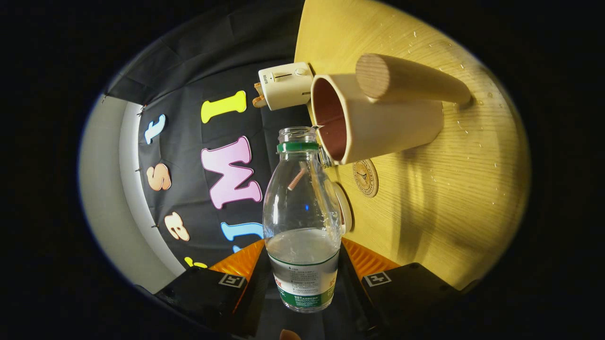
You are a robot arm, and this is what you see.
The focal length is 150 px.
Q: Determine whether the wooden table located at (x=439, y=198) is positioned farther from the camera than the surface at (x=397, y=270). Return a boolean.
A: True
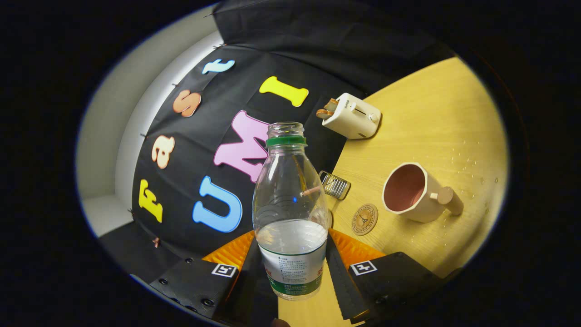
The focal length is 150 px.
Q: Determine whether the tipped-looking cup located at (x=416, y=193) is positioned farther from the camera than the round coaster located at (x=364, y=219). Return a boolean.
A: False
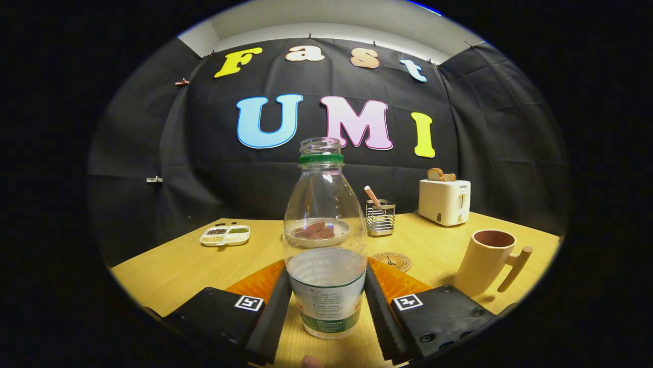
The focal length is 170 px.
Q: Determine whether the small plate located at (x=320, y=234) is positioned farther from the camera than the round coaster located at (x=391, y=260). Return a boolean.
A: False
